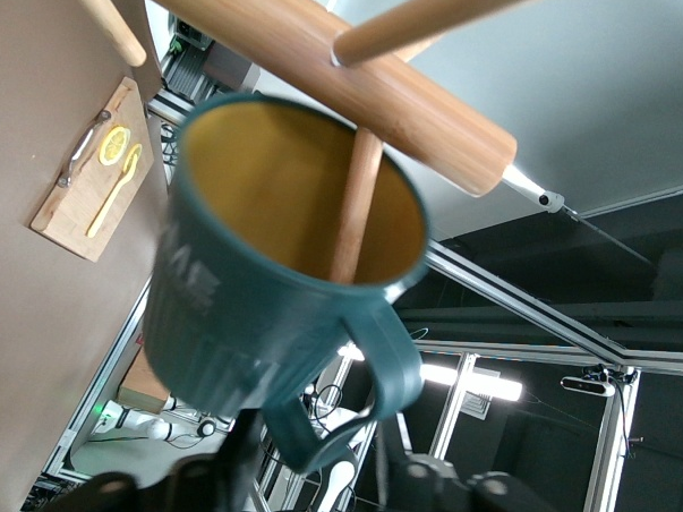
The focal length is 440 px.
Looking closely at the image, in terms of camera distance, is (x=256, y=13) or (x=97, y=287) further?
(x=97, y=287)

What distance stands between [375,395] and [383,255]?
5.2 cm

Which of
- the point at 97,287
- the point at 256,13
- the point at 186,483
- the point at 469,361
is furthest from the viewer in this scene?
the point at 469,361

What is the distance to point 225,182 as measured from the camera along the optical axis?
5.93 inches

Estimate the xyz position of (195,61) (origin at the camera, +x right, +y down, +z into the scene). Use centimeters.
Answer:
(-26.4, -35.1, 79.9)

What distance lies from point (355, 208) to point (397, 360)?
53mm

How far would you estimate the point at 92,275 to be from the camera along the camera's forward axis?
96.4cm

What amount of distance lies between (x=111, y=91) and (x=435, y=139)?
592 mm

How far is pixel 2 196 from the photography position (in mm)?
456

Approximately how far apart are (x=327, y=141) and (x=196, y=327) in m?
0.077

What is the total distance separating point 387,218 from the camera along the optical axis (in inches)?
6.29

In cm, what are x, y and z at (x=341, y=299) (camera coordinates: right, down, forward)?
(0.0, 1.2, 11.7)

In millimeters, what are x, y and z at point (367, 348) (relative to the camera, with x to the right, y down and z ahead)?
(7, 25, 118)

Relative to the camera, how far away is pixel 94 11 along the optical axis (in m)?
0.166

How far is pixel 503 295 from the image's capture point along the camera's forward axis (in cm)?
98.0

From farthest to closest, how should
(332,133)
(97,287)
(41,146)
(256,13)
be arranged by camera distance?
1. (97,287)
2. (41,146)
3. (332,133)
4. (256,13)

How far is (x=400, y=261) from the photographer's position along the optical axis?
0.147m

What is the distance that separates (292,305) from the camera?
0.383 ft

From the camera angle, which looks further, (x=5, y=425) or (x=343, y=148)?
(x=5, y=425)

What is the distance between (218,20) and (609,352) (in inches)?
47.92

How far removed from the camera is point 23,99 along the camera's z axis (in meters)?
0.410

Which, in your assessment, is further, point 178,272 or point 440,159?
point 440,159

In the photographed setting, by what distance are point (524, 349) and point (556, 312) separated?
15.20 inches
